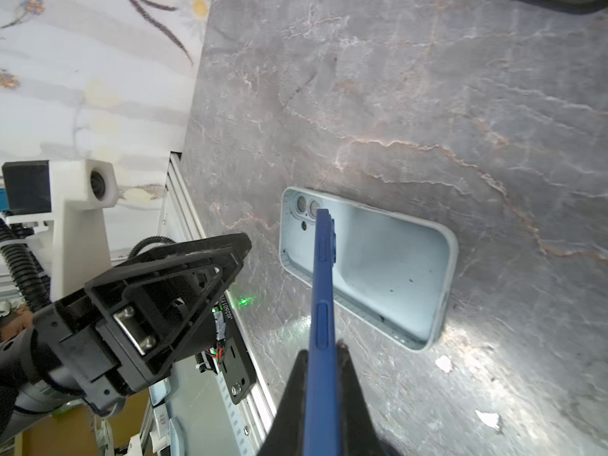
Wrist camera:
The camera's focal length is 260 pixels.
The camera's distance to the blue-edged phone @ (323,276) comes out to 4.1 inches.
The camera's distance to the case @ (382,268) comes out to 6.9 inches.
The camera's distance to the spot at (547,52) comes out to 4.0 inches.
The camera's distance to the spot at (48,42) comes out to 13.7 inches.
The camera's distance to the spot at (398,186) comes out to 6.4 inches.
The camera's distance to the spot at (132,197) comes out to 21.6 inches.
